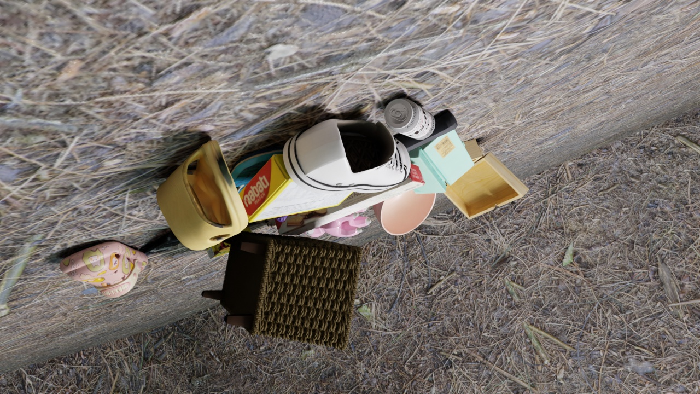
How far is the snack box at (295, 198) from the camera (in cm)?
69.6
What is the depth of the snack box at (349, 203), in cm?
90.0
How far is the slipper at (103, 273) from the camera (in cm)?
83.2
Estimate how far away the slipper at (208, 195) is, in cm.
61.1
